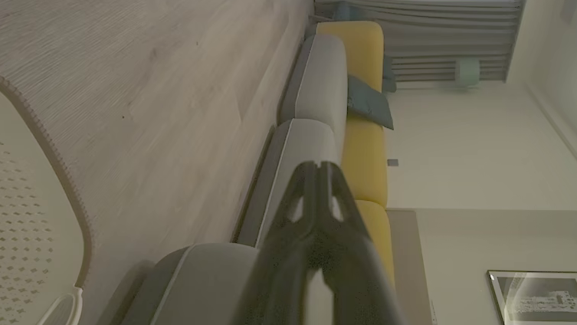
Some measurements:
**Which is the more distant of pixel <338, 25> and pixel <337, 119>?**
Pixel <338, 25>

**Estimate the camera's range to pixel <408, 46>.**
13.1 ft

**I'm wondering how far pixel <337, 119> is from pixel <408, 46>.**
7.4 ft

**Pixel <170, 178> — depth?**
3.4 ft

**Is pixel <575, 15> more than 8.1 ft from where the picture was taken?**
Yes

